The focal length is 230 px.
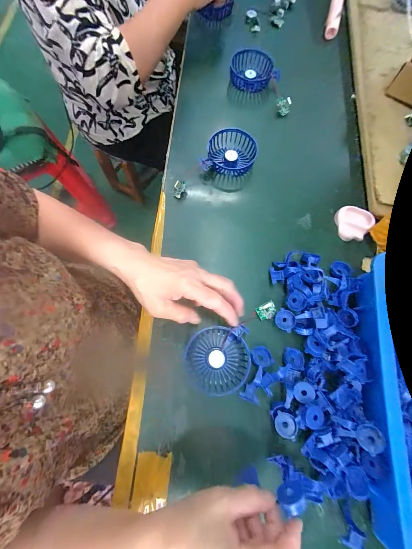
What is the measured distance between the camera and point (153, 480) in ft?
1.025

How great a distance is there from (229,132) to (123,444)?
531 millimetres

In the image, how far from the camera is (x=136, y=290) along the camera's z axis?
288mm

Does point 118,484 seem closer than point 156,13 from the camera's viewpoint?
Yes

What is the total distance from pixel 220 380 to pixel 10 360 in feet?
0.816

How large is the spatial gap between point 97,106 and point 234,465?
0.870 meters

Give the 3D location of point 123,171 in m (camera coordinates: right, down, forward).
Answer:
(-0.382, -0.475, 1.081)

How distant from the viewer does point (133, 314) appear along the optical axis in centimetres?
45.7

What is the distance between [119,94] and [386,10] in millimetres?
651

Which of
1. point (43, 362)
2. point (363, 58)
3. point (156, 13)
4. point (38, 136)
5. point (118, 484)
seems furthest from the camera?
point (38, 136)

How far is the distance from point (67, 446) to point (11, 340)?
16.5 cm

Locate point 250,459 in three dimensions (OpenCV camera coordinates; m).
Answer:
(0.059, 0.242, 0.305)

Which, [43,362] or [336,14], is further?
[336,14]

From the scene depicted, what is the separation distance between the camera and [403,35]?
51.2 centimetres

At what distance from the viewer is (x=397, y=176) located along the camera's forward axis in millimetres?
423

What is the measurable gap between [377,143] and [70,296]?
575 mm

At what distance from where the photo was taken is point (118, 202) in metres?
1.182

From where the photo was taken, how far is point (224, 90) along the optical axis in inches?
26.43

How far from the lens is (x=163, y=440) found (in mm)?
320

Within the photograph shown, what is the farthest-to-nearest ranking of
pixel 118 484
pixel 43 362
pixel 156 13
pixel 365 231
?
pixel 156 13 > pixel 365 231 > pixel 118 484 > pixel 43 362

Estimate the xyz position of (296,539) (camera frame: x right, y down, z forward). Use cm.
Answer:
(8.7, 25.4, 22.4)

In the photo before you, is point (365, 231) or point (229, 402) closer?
point (229, 402)

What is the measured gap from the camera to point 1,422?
193 mm
